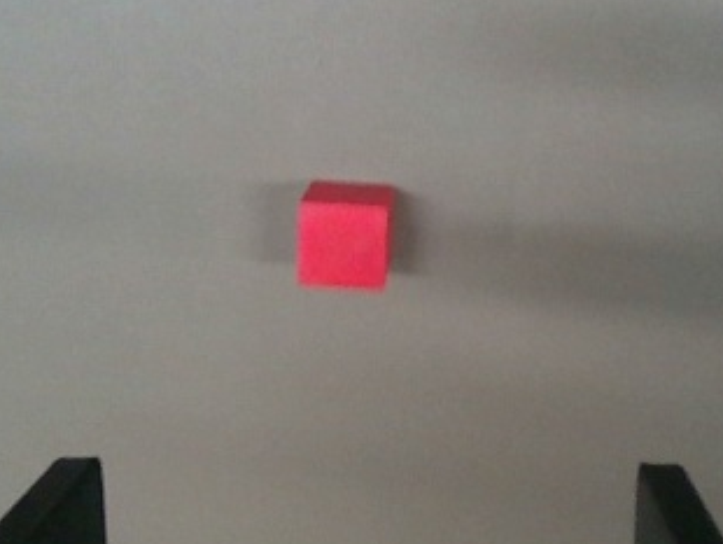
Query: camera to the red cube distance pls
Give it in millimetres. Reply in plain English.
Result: Looks like 345 millimetres.
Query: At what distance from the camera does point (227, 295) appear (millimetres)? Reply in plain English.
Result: The camera is 380 millimetres from point (227, 295).
